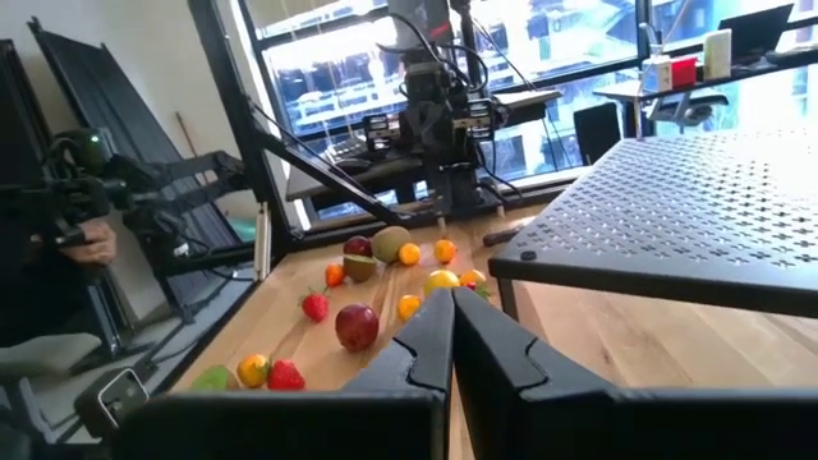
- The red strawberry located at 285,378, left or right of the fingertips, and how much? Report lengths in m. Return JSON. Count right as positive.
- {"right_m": -0.138}
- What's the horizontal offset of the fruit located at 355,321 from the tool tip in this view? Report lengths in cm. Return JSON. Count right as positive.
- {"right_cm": -7.6}
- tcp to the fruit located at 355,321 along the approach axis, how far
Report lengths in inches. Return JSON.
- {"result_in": 10.7}
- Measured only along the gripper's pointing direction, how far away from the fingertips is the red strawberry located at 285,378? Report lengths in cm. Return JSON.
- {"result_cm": 22.2}
